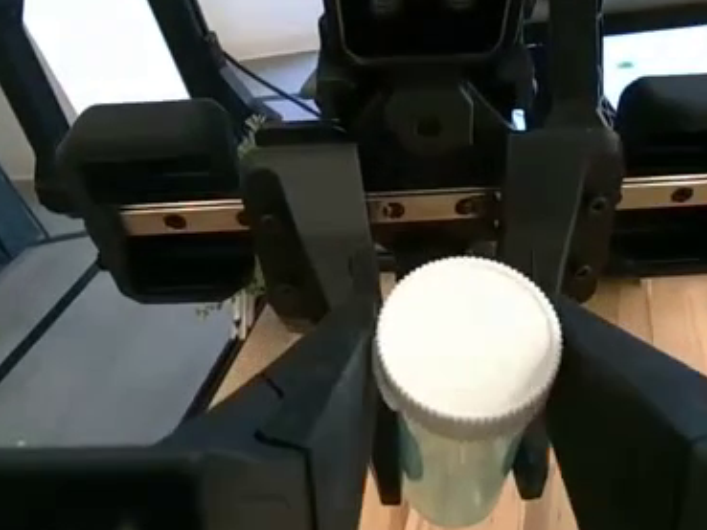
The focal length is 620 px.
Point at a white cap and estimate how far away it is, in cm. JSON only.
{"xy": [466, 347], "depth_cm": 8.8}
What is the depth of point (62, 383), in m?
1.85
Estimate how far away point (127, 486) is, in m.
0.03
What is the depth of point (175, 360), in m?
1.82
